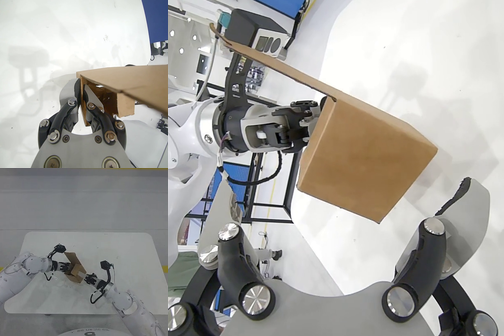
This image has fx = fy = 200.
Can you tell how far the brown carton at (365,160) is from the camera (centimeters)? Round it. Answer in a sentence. I'd say 15 cm.
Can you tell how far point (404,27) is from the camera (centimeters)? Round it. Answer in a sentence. I'd say 28 cm.
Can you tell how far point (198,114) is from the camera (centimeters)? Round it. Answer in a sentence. I'd say 23 cm.
